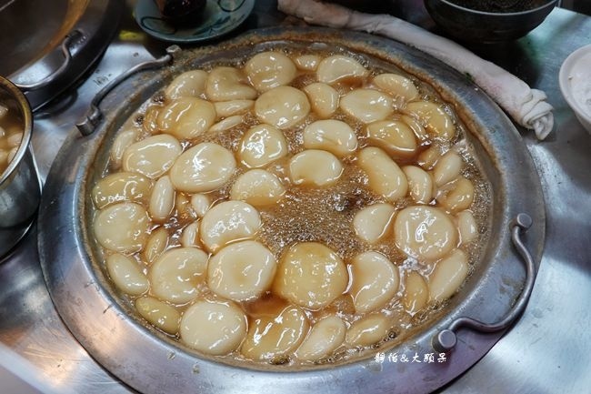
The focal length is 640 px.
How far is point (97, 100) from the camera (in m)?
0.800
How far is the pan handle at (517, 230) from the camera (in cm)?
61.4
